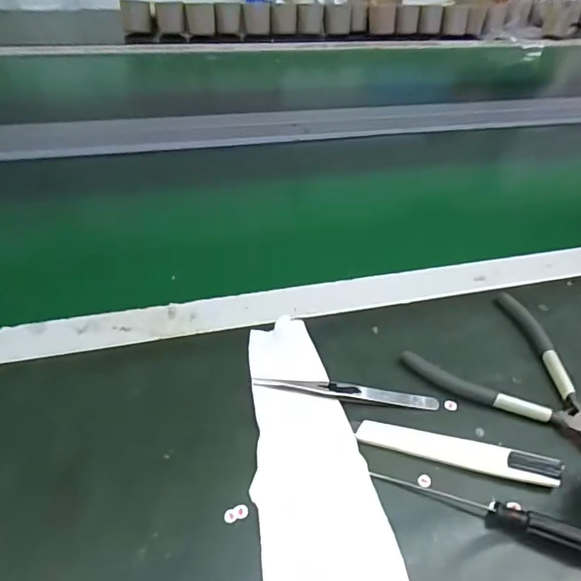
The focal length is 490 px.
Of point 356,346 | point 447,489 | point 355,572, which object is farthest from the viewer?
point 356,346

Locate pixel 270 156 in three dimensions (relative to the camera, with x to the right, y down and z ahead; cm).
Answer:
(-3.9, -26.2, 96.0)

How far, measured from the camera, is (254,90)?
103.7 centimetres

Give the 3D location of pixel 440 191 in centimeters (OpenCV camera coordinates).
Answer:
(29.9, -19.8, 97.6)

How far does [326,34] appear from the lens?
100.0 centimetres

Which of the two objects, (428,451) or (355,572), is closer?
(355,572)

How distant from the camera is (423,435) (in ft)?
1.07

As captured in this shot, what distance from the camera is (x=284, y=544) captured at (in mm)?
271

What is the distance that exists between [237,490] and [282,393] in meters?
0.07

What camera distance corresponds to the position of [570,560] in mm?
279

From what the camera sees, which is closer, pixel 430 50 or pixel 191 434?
pixel 191 434

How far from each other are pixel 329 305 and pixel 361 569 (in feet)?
0.67

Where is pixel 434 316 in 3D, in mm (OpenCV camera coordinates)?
(120, 22, 409)

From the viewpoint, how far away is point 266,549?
26.8cm

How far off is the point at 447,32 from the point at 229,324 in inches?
37.85

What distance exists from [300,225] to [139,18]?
0.49m

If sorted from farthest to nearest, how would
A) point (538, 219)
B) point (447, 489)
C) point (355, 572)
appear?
point (538, 219), point (447, 489), point (355, 572)

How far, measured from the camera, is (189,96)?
106.7cm

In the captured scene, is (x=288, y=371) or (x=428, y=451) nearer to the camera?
(x=428, y=451)

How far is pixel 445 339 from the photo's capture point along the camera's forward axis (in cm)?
39.2

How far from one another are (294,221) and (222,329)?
0.64 meters

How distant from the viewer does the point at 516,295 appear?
0.44 meters

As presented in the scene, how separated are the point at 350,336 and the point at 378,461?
0.10 m
